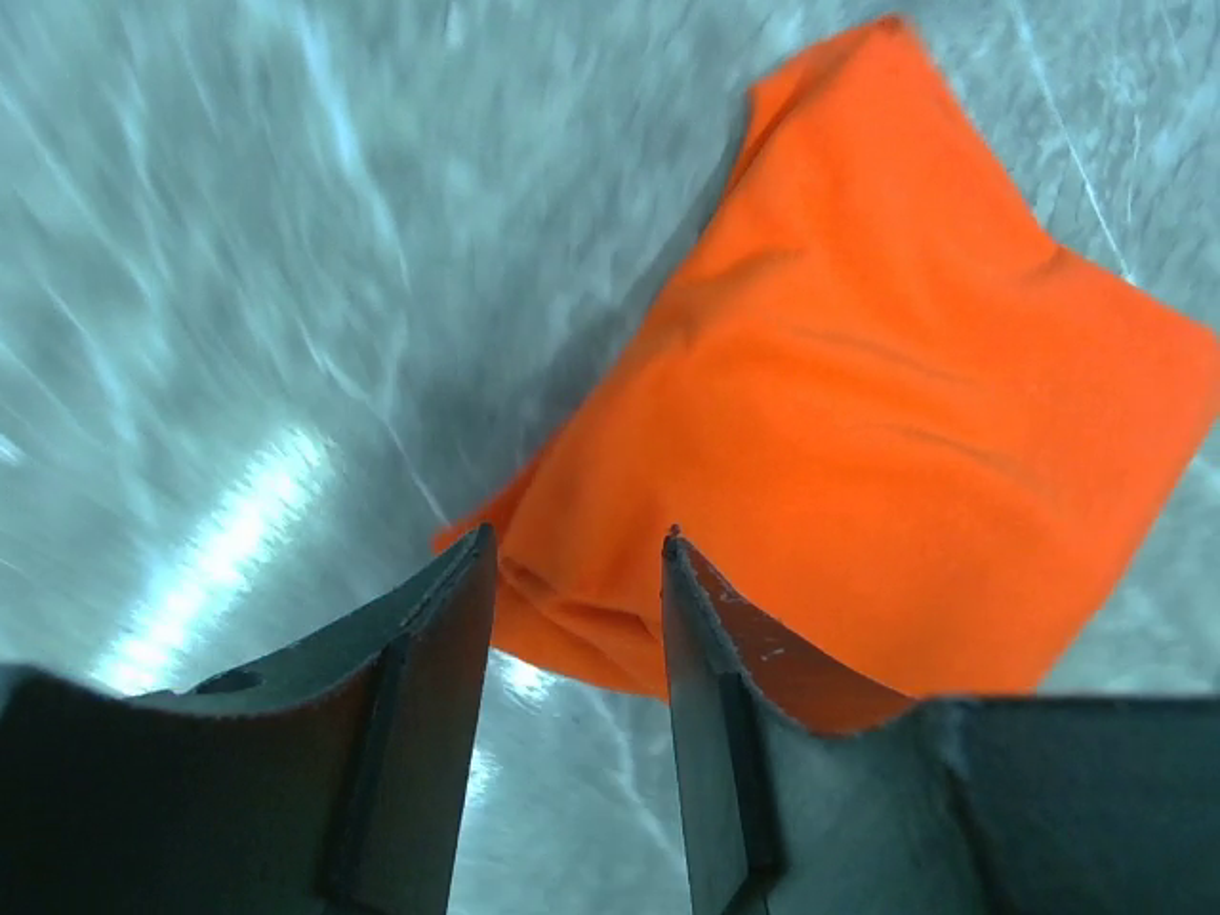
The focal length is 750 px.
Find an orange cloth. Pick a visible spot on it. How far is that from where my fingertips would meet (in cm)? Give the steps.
Where the fingertips would meet: pixel (577, 551), depth ≈ 14.9 cm
Orange cloth: pixel (921, 427), depth ≈ 24.1 cm
Ahead = object depth − fingertip depth = 24.1 − 14.9 = 9.2 cm
Right of the fingertips ≈ 10.8 cm
Down from the fingertips ≈ -2.9 cm
Total distance = √(ahead² + right² + down²) = √(9.2² + 10.8² + (-2.9)²) = 14.5 cm
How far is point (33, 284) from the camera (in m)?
0.200
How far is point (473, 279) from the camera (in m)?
0.233
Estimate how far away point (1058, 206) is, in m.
0.299
